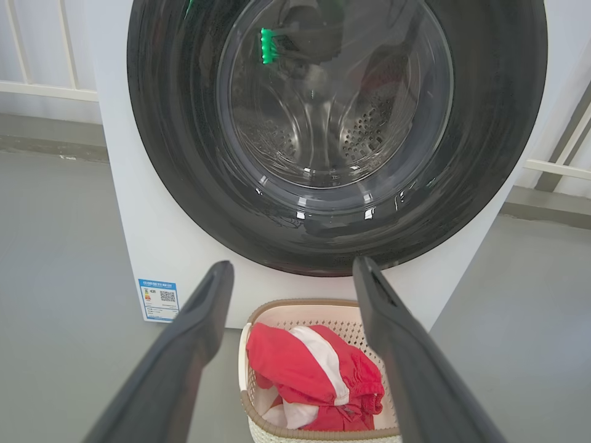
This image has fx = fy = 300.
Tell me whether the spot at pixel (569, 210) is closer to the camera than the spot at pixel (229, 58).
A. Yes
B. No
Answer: B
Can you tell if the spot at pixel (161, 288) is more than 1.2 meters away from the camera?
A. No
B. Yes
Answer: A
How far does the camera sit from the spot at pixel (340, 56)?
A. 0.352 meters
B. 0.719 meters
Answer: A
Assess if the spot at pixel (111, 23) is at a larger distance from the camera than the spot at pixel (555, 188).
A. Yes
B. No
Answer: B
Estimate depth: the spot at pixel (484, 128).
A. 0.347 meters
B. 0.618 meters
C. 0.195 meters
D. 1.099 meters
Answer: A
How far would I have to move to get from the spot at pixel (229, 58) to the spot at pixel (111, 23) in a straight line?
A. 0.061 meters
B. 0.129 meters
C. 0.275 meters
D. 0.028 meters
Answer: B
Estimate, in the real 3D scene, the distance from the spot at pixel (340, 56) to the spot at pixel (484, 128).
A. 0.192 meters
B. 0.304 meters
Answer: A
